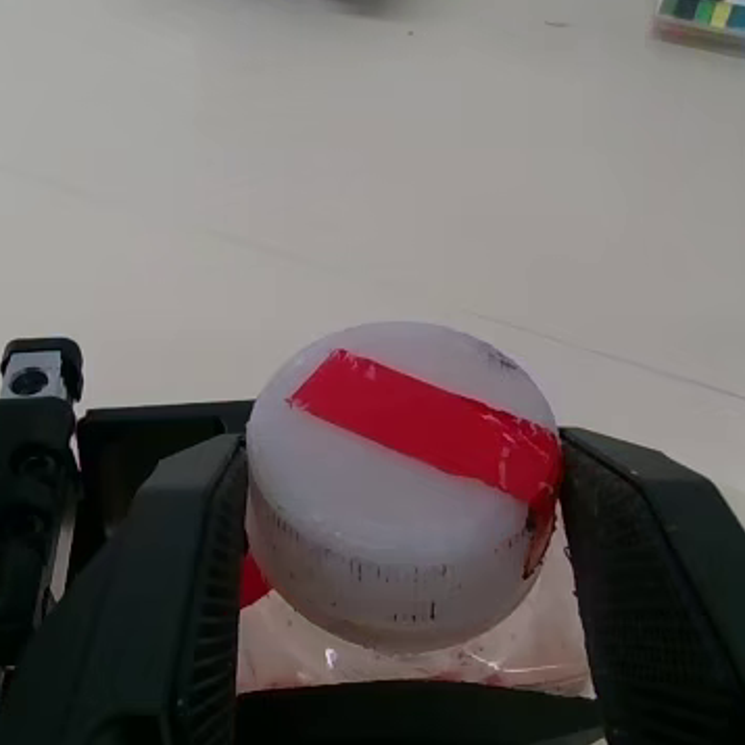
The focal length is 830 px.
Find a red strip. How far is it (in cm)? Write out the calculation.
Pixel: (441, 428)
Edges: (316, 371), (558, 478)
Size in pixels = √((558 - 316)² + (478 - 371)²) = 265 px
Real size ≈ 3.3 cm
Depth = focal length × real size / size in pixels = 830 × 3.3 / 265 = 10.3 cm
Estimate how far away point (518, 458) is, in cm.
9.3
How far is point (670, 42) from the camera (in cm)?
52.4
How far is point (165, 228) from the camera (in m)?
0.379
